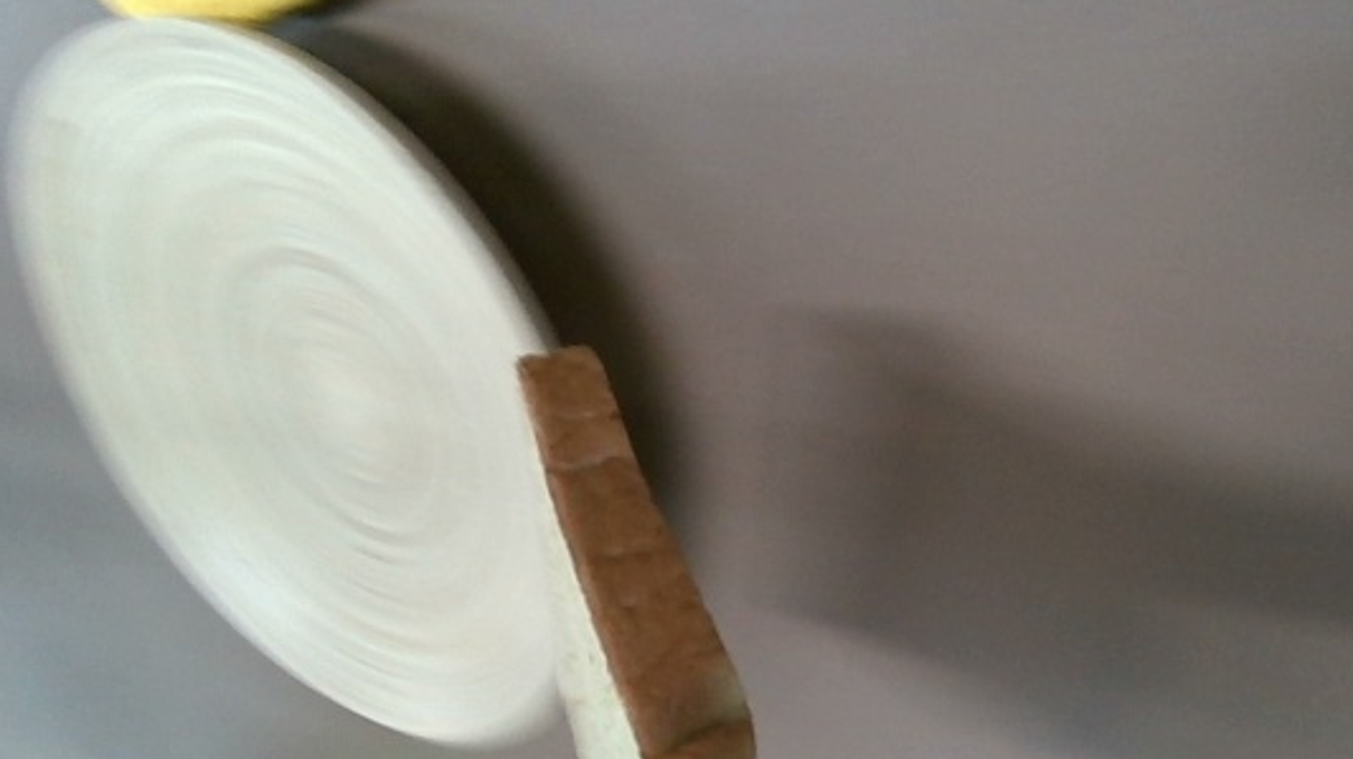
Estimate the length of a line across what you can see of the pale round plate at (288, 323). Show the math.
Physical span ~ 28.5 cm
Edges: (92, 28), (537, 723)
Span in the image = sqrt((537 - 92)**2 + (723 - 28)**2) = 825 px
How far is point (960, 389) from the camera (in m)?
0.274
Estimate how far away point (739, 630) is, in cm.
36.1
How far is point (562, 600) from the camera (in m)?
0.186
